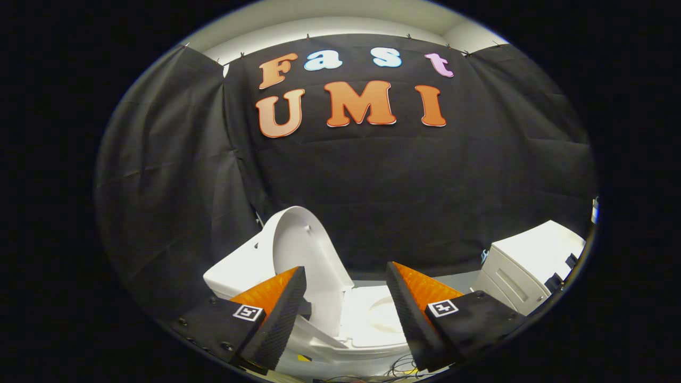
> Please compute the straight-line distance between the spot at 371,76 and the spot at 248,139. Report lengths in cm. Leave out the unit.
94.6
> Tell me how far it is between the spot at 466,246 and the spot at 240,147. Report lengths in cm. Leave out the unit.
177.3
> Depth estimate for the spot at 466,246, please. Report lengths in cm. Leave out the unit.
99.5
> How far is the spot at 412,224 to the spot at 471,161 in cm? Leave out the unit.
62.1
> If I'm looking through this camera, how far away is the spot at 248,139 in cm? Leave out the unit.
99.3
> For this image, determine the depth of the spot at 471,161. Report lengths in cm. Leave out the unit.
88.9
